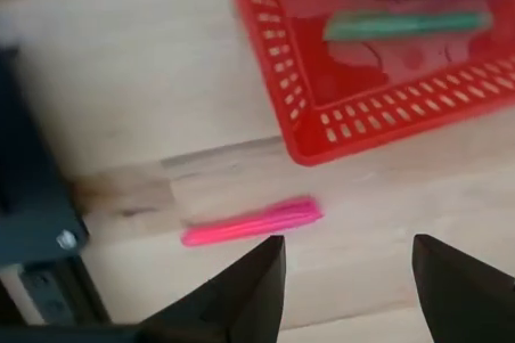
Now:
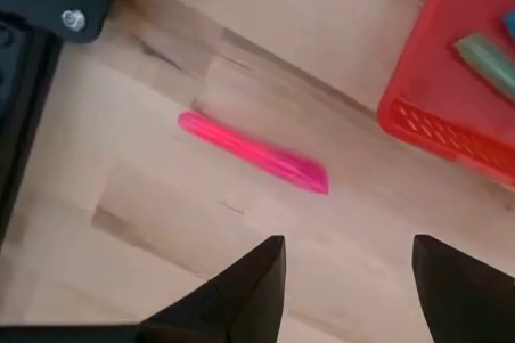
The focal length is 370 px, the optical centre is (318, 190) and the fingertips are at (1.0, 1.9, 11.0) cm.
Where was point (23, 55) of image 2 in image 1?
[60, 282]
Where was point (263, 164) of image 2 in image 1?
[265, 229]
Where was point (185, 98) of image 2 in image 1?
[176, 225]
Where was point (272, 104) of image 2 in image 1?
[239, 181]
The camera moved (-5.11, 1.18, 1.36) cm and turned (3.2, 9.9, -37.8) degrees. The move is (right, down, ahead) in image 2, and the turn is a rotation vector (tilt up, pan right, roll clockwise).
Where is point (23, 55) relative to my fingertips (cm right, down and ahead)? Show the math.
Same point in image 1: (60, 282)
Lens distortion: small
With the camera's turn undone = (60, 282) rotated by (-3.2, -9.9, 37.8) degrees = (-56, 89)
Disparity in x = -56 − 23 = -79 px
Pixels from centre = -56 − 318 = -374 px
Depth = (focal length × move right − pixels from centre × move ahead) / disparity = (370 × (-5.11) − (-374) × 1.36) / (-79) = (-1890.7 − (-508.64)) / (-79) = -1382.06 / (-79) = 17.5 cm
Right of the camera ≈ -14.2 cm
Down from the camera ≈ -6.5 cm
Offset = (right, down, depth) − fingertips = (-14.2, -6.5, 17.5) − (1.0, 1.9, 11.0) = (-15.2, -8.4, 6.5) cm
Between the fingers? no
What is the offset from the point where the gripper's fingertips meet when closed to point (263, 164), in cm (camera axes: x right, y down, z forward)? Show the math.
Same point in image 1: (265, 229)
Lens distortion: small
With the camera's turn undone = (265, 229) rotated by (-3.2, -9.9, 37.8) degrees = (181, 187)
Disparity in x = 181 − 263 = -82 px
Pixels from centre = 181 − 318 = -137 px
Depth = (focal length × move right − pixels from centre × move ahead) / disparity = (370 × (-5.11) − (-137) × 1.36) / (-82) = (-1890.7 − (-186.32)) / (-82) = -1704.38 / (-82) = 20.8 cm
Right of the camera = (x − centre x) × depth / focal length = (263 − 318) × 20.8 / 370 = -3.1 cm
Down from the camera = (y − centre y) × depth / focal length = (164 − 190) × 20.8 / 370 = -1.5 cm
Offset = (right, down, depth) − fingertips = (-3.1, -1.5, 20.8) − (1.0, 1.9, 11.0) = (-4.1, -3.4, 9.8) cm
Between the fingers? no
